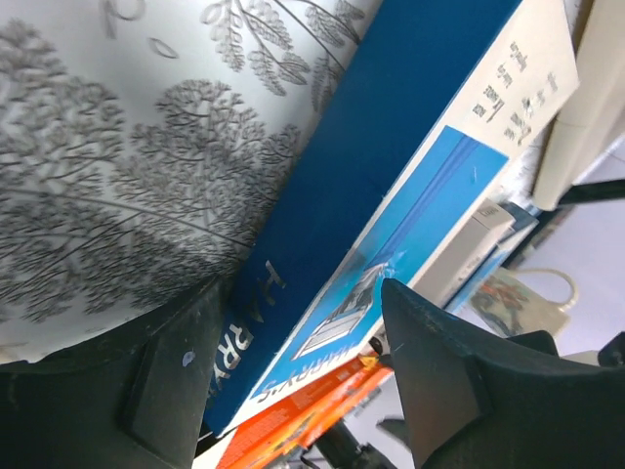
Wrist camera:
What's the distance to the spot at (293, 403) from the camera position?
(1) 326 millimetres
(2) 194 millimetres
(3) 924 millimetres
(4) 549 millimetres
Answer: 1
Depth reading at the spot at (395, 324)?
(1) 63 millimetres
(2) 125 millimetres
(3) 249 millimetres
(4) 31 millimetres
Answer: 2
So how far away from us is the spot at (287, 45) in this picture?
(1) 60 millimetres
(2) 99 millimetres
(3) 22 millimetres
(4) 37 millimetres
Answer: 2
